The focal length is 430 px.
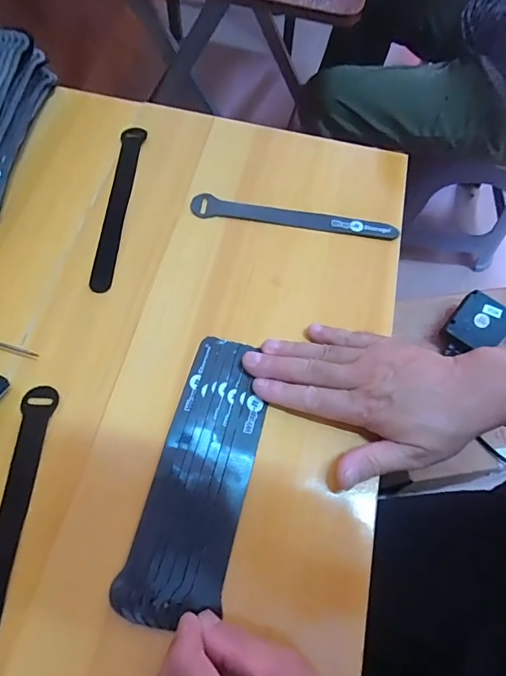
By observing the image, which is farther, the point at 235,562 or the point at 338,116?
the point at 338,116

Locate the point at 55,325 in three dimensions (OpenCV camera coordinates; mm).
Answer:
(-163, -11, 352)

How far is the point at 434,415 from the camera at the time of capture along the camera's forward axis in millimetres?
299

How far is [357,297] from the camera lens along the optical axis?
38.7cm

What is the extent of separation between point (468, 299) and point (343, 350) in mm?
382

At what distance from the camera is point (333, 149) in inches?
18.42

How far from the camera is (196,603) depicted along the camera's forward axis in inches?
10.81

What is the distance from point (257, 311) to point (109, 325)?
126 mm

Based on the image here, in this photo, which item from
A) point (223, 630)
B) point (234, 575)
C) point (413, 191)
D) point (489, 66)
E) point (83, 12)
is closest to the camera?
point (223, 630)

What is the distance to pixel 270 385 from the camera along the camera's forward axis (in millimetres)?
331

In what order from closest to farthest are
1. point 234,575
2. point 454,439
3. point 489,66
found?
point 454,439 → point 234,575 → point 489,66

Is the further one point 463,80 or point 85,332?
point 463,80

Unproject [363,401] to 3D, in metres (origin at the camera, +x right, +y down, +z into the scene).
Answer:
(0.080, 0.046, 0.311)

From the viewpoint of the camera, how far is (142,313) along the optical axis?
1.214 feet

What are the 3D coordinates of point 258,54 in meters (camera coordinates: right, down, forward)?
(0.017, -0.811, 1.218)

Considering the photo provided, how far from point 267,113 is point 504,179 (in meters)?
0.93

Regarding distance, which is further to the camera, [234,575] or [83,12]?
[83,12]

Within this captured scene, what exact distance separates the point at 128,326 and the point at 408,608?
372mm

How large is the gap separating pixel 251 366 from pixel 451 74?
60.5 cm

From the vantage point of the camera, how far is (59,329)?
0.35 m

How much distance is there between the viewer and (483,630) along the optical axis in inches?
15.11

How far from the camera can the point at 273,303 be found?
37.8 centimetres

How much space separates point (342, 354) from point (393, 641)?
280mm
